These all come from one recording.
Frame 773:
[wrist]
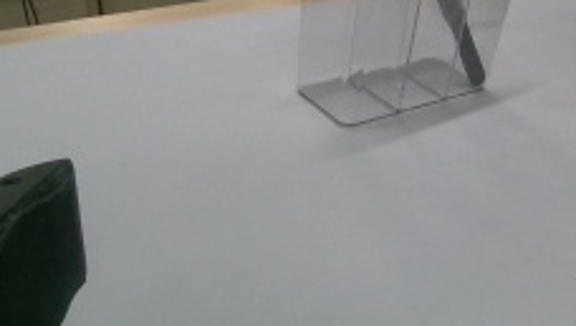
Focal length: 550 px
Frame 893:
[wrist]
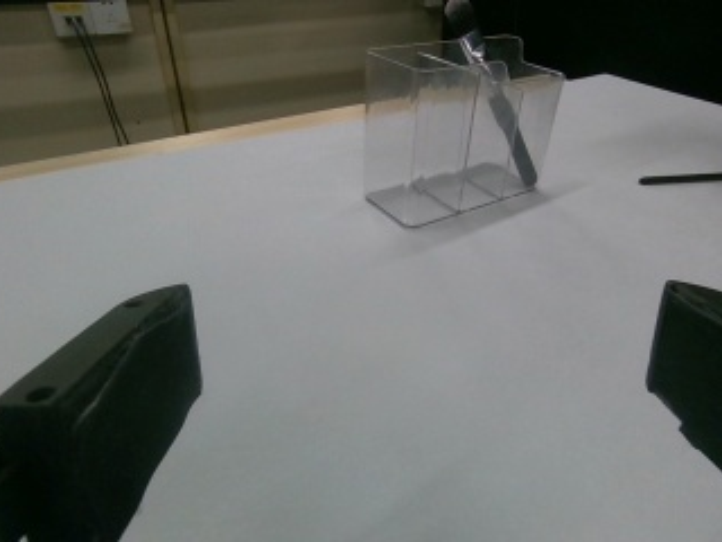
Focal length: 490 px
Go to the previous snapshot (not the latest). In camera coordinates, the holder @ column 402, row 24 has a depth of 0.31 meters.
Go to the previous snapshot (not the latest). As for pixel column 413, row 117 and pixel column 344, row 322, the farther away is pixel column 413, row 117.
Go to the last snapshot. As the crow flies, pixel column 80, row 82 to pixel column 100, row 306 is 1.26 meters.
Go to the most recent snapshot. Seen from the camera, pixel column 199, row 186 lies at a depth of 0.37 meters.
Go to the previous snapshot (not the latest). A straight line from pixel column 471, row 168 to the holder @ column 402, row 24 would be 0.09 meters long.
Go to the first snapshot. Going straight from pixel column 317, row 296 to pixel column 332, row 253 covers 0.03 meters.
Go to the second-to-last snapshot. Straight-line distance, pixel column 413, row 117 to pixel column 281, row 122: 0.08 meters.
